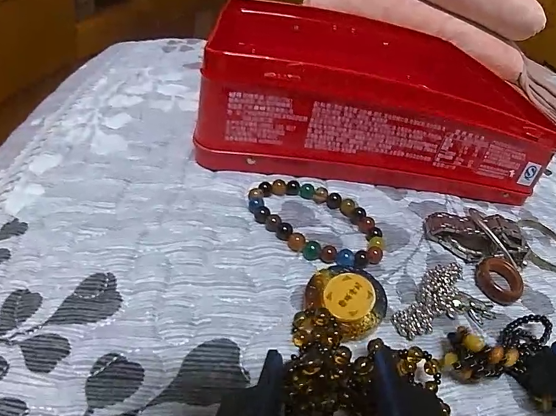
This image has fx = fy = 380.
- Estimate the distance between the camera and the red box at (306, 92). (Unit: cm)
= 17.4
- Estimate the distance between the camera and the grey leaf-print bedspread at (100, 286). (Unit: cm)
= 13.2
- Estimate the distance between the camera and the amber pendant. (Unit: cm)
= 14.2
- What's the span of the amber pendant along its longest direction in cm?
= 3.3
